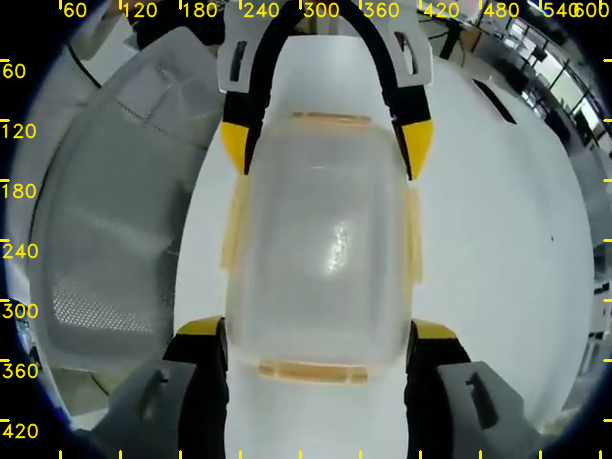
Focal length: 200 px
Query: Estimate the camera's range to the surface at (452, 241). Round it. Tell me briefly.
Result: It's 18 cm away.
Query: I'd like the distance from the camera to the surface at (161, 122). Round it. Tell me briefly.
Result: I'd say 19 cm.
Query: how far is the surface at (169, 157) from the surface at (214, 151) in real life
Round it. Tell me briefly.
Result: Just about 6 cm.
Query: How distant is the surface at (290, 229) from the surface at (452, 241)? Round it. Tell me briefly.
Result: I'd say 17 cm.
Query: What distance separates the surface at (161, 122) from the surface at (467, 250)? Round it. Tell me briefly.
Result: Close to 42 cm.
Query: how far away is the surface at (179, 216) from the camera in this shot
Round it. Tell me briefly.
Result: That's 21 cm.
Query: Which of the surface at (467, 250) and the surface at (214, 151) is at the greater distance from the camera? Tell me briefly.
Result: Probably the surface at (214, 151).
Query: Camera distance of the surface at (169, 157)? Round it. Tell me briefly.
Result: Around 20 cm.
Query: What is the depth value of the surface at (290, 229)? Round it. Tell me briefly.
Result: Roughly 18 cm.
